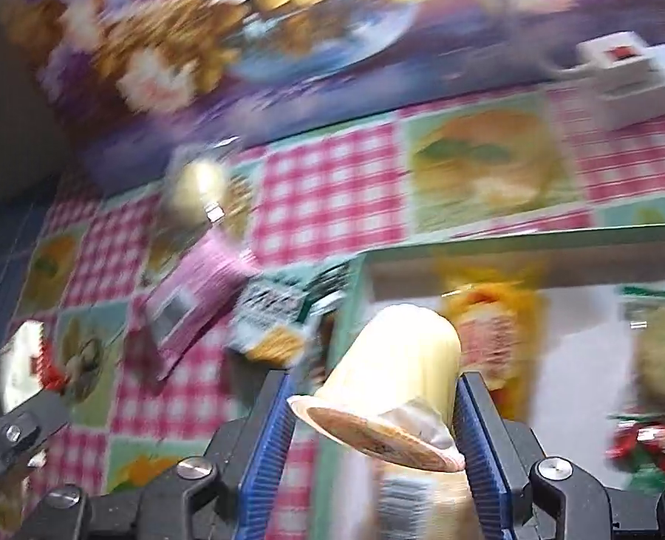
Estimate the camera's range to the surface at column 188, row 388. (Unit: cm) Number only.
30.9
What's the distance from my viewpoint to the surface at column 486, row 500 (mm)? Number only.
77
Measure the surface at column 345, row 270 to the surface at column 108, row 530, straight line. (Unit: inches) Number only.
9.8
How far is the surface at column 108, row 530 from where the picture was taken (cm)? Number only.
6.4
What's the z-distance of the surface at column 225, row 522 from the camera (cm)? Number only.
7.0
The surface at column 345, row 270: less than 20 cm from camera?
Nope
